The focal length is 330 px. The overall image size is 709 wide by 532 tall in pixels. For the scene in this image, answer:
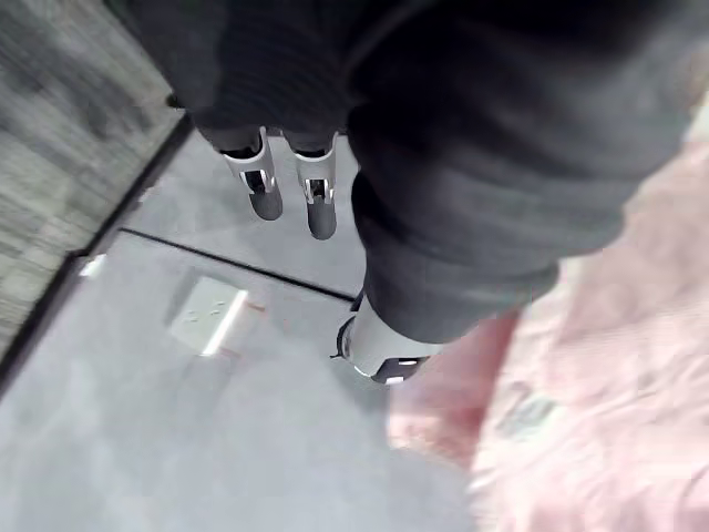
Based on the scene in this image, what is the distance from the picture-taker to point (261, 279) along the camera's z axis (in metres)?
0.42

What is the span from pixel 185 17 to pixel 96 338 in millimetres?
626

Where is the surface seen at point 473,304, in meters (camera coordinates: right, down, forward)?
(0.025, 0.006, 0.076)

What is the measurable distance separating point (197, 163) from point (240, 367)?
431 millimetres

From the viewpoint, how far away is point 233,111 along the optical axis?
87 mm

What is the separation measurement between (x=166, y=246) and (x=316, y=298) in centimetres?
35.1

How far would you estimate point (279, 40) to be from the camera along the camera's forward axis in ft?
0.21

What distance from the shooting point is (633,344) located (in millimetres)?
190

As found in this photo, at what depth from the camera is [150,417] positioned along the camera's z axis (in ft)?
1.34

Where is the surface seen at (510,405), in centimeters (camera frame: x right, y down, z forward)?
(8.8, 7.6, 20.3)

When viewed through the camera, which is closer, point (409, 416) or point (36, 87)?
point (409, 416)

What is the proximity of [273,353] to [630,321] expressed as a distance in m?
0.31

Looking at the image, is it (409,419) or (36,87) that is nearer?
(409,419)

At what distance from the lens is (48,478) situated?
444mm

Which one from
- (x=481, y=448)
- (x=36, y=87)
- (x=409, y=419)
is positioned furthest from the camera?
(x=36, y=87)

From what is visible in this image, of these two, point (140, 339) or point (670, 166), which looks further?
point (140, 339)

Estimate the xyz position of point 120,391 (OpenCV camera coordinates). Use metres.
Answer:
(-0.330, 0.151, 0.453)

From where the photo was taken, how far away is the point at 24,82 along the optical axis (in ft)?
1.40

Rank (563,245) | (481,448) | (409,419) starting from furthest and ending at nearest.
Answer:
(409,419) → (481,448) → (563,245)

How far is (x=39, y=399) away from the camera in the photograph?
513mm

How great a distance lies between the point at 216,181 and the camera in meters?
0.59

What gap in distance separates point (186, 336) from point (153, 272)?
0.579ft

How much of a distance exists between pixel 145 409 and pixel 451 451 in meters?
0.38
